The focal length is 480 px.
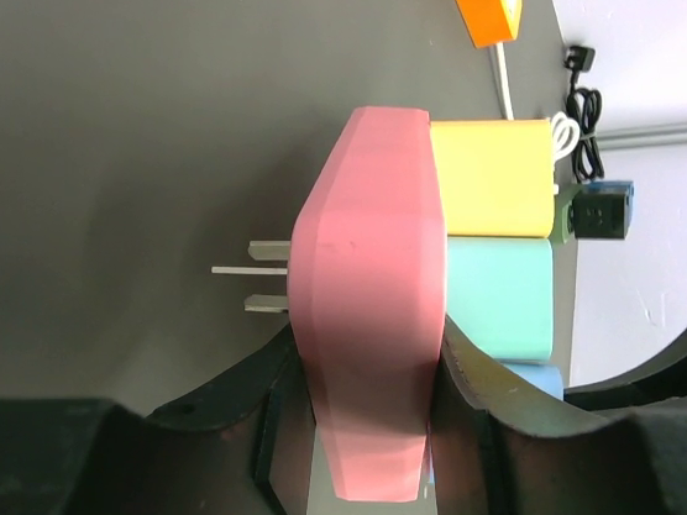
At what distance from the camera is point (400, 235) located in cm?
9.3

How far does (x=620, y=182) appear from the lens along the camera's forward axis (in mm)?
649

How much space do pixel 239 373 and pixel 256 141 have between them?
0.368ft

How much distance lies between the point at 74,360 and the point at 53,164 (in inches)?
2.01

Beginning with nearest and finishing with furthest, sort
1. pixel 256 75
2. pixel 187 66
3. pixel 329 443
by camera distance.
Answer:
pixel 329 443 < pixel 187 66 < pixel 256 75

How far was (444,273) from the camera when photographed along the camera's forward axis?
94mm

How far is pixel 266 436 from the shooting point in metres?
0.07

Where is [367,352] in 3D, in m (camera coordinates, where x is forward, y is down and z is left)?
(0.100, 0.020, -0.005)

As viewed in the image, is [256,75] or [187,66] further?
[256,75]

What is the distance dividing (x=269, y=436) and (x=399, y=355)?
3.4 cm

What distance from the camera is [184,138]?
15.7 centimetres

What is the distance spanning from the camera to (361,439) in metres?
0.13

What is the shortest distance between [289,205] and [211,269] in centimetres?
4.7

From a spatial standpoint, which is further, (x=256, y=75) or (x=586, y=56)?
(x=586, y=56)

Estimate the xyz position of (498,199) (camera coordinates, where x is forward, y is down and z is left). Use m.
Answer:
(0.160, -0.020, -0.052)

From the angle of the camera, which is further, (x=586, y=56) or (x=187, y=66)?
(x=586, y=56)

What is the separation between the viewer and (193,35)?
15.9 centimetres

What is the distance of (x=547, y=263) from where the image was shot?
0.16m

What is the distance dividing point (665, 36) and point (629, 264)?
371mm

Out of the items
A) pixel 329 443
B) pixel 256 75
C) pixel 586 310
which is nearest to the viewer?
pixel 329 443

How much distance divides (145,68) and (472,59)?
29.5 cm

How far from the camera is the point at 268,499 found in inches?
3.04

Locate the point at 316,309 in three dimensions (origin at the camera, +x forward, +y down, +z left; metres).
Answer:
(0.095, 0.010, 0.005)
